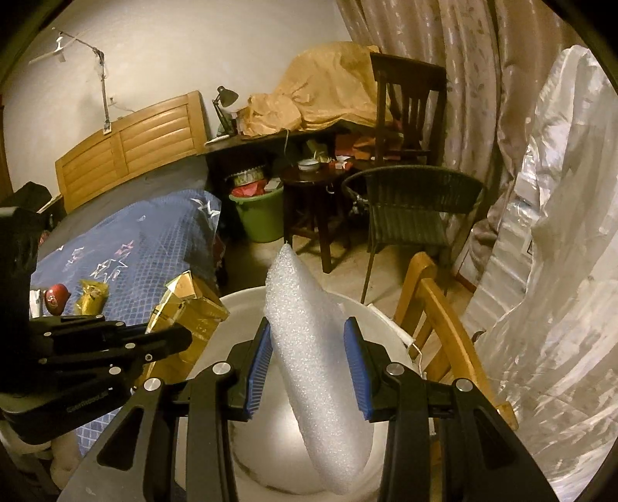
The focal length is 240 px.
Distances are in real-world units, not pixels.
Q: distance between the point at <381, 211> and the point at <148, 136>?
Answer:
Roughly 169.9 centimetres.
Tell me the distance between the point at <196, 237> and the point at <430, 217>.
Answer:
About 81.9 centimetres.
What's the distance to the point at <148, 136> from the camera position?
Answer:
The depth is 128.1 centimetres.
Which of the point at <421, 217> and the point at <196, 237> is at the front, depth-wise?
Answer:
Going with the point at <196, 237>.
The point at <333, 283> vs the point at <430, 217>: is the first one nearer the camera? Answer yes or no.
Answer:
no
